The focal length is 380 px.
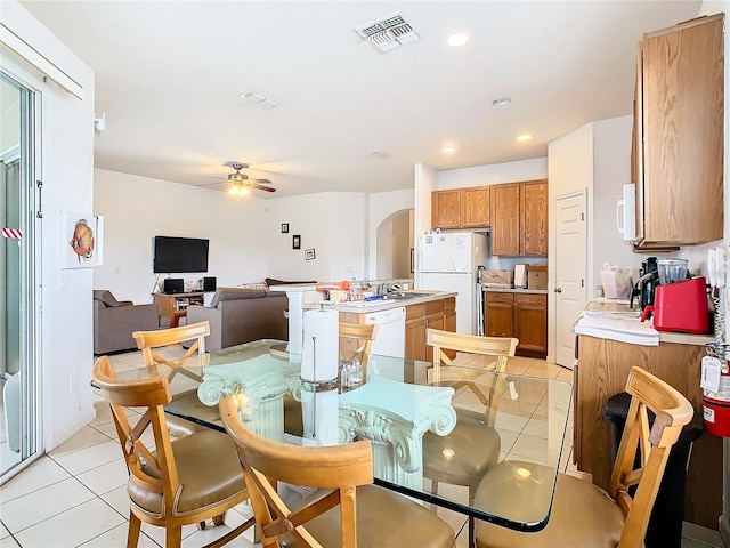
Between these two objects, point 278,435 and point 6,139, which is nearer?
point 278,435

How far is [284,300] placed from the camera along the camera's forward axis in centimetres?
553

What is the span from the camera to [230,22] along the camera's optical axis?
2.45 meters

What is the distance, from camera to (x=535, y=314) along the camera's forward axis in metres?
5.17

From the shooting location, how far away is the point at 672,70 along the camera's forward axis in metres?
1.76

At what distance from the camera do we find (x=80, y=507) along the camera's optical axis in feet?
6.30

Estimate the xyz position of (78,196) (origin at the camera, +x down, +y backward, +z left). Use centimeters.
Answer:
(-57, -283, 213)

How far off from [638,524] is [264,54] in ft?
10.8

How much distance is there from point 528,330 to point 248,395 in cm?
441

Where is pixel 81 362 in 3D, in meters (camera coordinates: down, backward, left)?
(0.66, -2.87, 2.13)

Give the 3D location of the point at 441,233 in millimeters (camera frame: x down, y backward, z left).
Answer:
(-633, -5965, -1203)

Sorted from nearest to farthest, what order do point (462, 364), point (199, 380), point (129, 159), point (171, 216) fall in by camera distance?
point (199, 380) → point (462, 364) → point (129, 159) → point (171, 216)

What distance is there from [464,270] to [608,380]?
3.59 meters

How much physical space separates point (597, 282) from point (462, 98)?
97.4 inches

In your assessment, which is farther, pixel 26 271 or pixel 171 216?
pixel 171 216

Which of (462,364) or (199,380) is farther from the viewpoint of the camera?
(462,364)

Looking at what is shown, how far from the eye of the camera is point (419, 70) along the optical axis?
3.06 m

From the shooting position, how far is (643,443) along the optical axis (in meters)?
1.15

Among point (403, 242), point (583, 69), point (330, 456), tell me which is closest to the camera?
point (330, 456)

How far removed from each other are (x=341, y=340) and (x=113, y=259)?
5.10 m

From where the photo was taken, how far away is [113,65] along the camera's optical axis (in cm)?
299

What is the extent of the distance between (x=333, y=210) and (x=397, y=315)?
5.14 meters

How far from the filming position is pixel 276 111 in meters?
3.91
